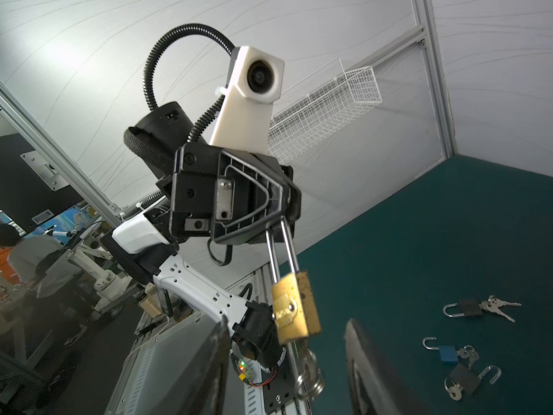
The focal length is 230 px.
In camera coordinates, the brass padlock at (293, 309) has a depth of 0.113 meters.
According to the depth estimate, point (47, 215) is 0.668 meters from the camera.
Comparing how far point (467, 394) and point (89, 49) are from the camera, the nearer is point (467, 394).
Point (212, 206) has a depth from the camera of 0.181 meters.
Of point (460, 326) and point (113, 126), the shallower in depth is point (460, 326).
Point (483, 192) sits 0.592 meters from the camera.
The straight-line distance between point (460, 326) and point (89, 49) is 0.946 meters.
